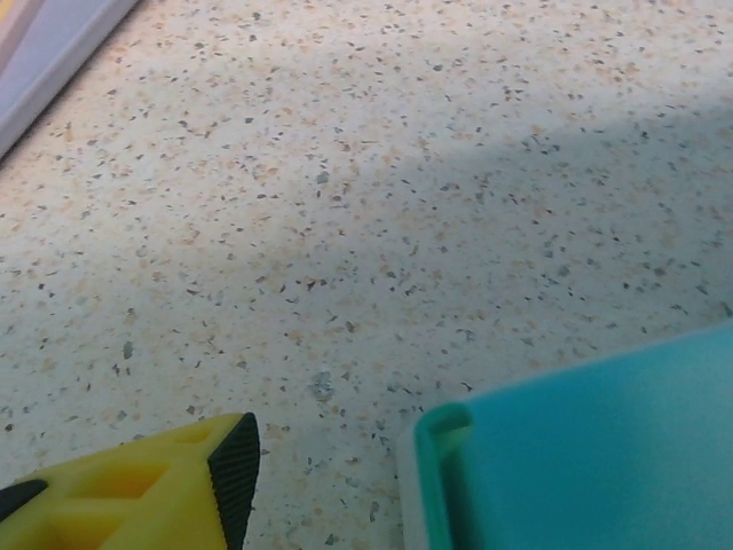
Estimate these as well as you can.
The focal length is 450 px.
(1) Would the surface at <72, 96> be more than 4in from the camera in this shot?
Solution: Yes
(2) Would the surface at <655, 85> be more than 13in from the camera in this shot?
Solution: No
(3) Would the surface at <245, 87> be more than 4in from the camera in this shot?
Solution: Yes
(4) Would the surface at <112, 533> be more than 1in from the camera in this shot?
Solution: Yes
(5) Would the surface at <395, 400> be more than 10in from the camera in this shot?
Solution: No
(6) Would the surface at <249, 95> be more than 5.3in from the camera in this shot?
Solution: Yes
